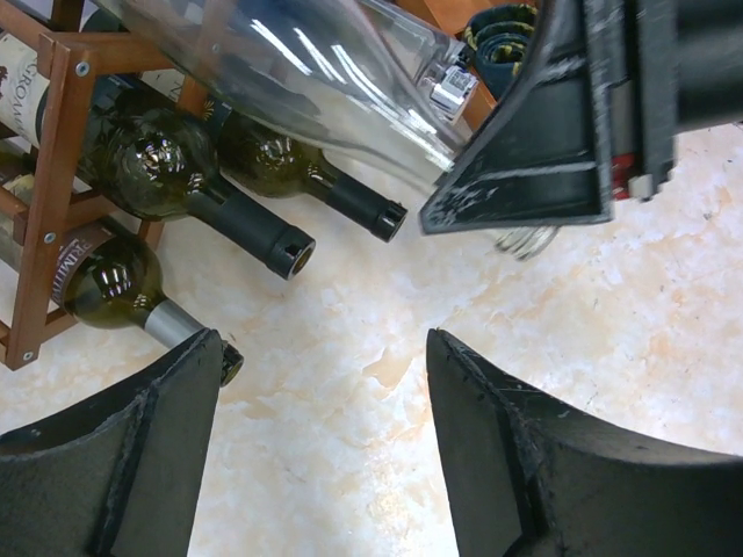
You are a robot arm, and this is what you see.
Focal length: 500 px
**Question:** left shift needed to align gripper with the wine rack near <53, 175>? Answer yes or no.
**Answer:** Yes.

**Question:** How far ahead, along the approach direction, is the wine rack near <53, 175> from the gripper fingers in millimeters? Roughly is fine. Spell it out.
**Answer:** One hundred thirty-five millimetres.

